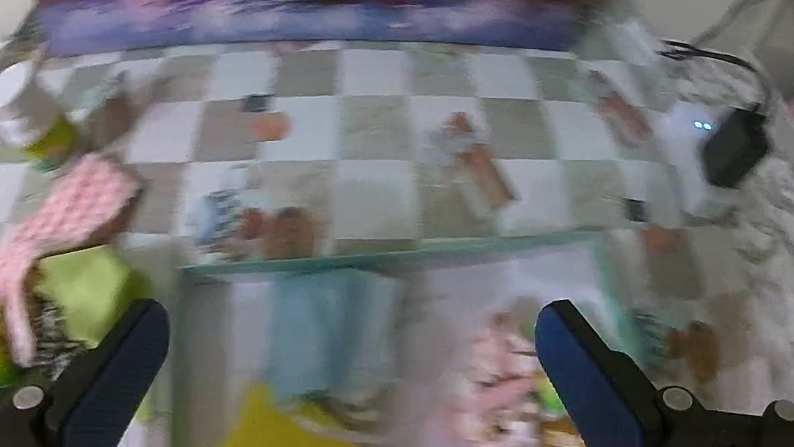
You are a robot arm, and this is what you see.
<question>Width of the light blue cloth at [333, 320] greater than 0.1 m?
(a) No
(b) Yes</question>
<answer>(a) No</answer>
